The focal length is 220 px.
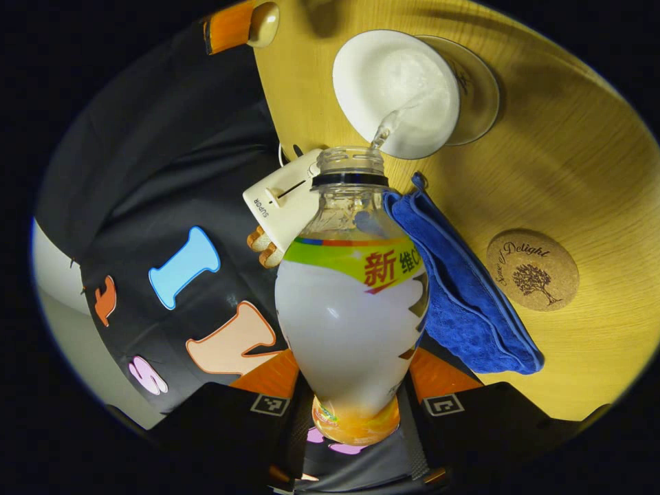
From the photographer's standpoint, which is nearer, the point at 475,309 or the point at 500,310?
the point at 500,310

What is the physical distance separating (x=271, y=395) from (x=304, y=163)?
356 millimetres

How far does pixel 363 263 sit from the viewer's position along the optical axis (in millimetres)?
70

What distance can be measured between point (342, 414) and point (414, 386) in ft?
0.154

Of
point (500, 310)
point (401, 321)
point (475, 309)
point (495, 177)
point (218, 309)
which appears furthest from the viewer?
point (218, 309)

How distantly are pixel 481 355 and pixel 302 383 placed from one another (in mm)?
359

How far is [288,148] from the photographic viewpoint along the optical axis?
1.992 ft

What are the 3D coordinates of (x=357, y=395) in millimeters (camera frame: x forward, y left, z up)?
(80, -10, -78)

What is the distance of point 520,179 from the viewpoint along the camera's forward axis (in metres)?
0.112

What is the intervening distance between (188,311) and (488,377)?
91.1 cm

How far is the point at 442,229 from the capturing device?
22.0 centimetres

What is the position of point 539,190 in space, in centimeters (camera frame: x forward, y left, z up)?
(10.1, -15.0, 5.0)

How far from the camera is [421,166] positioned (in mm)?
212

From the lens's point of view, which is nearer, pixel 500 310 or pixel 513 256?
pixel 513 256

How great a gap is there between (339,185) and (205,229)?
0.715 m

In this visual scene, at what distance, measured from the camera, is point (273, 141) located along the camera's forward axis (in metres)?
0.769

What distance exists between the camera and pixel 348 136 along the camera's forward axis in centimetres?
31.0

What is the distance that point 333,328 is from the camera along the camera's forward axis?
69 millimetres

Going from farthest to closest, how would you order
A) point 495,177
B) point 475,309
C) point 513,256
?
point 475,309
point 513,256
point 495,177

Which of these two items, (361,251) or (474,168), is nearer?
(361,251)

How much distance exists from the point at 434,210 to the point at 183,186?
0.862 metres

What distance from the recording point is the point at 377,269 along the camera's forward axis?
7.0 centimetres

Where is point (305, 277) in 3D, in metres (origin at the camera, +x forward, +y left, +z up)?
(0.074, 0.008, -0.011)
